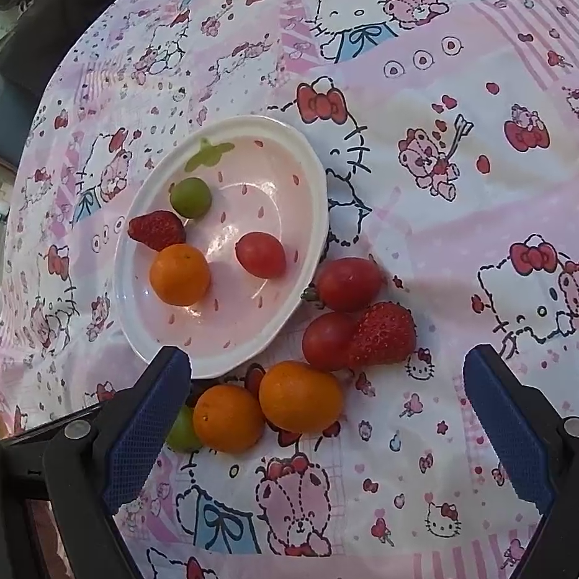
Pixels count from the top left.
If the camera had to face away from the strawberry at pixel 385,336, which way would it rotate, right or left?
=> left
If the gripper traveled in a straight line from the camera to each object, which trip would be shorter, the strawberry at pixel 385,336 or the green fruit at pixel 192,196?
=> the strawberry
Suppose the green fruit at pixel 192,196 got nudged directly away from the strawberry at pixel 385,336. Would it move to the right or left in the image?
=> left
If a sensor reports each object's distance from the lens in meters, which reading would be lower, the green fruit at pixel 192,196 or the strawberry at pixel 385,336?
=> the strawberry
